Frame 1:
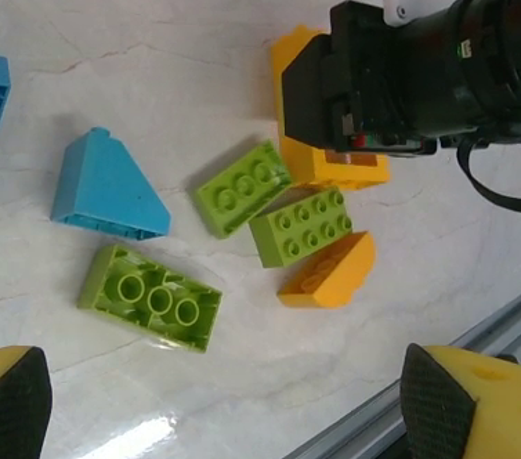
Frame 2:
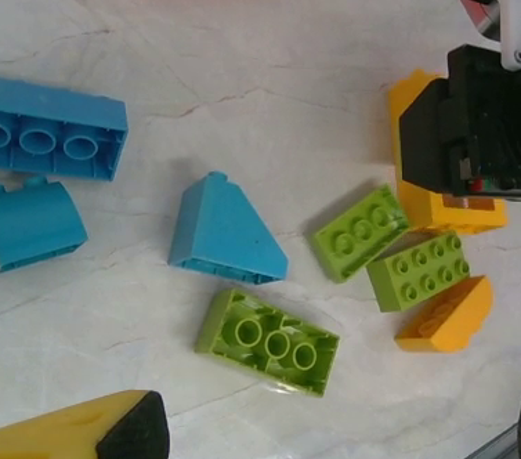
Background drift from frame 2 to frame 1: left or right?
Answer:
left
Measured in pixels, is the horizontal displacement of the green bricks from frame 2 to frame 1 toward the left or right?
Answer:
left
